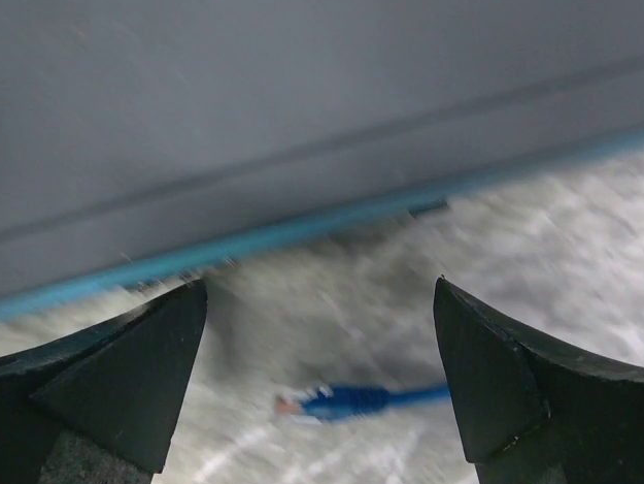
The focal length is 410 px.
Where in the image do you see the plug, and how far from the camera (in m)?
(339,400), 0.163 m

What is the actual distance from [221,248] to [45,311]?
3.76 inches

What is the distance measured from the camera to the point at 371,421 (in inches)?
6.62

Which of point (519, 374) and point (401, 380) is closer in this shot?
point (519, 374)

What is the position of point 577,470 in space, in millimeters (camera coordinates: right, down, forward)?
(41, 37, 64)

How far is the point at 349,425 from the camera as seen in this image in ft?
0.553

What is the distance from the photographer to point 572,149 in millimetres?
99

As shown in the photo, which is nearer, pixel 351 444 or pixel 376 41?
pixel 376 41

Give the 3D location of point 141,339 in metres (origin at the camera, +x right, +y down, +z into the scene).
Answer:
(-0.045, 0.024, 0.101)

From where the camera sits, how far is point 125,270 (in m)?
0.106

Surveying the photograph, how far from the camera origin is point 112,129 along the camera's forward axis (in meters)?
0.097

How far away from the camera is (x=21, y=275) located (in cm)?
10.6

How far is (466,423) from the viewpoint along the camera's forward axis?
11.0 centimetres

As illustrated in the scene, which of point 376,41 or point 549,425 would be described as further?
point 376,41

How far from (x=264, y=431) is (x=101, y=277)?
10.0cm

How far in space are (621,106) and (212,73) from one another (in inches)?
3.88

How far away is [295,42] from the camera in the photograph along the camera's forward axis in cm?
9.2
